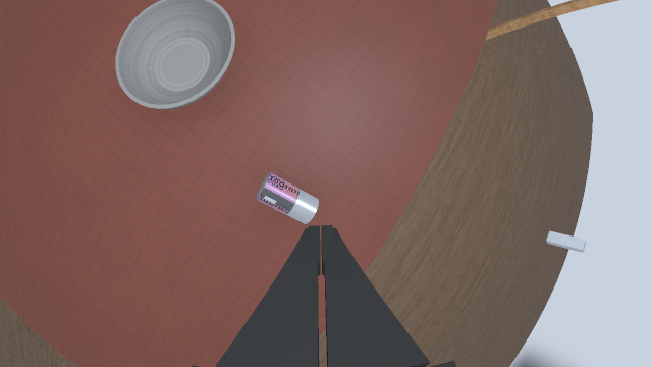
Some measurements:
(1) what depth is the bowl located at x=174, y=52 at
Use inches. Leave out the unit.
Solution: 7.1
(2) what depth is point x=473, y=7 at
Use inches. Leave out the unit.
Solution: 12.0
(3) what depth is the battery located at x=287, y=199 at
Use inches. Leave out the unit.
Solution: 8.1
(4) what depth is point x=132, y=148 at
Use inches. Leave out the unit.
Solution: 7.1
